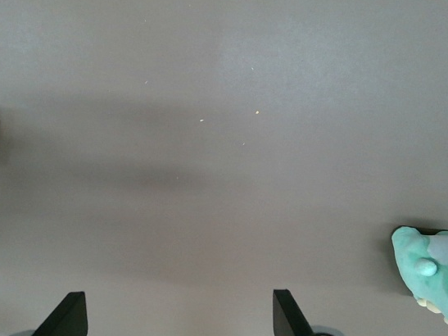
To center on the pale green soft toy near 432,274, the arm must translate right.
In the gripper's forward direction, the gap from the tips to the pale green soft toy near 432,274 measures 24.0 centimeters.
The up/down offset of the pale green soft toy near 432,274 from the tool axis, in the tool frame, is 9.3 centimeters down.
